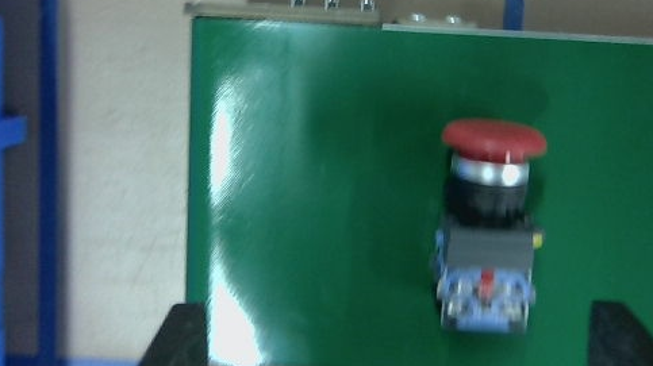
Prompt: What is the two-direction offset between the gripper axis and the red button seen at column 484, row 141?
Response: right: 3.7 centimeters and up: 2.8 centimeters

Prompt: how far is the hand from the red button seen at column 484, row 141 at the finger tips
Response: 10.0 centimeters

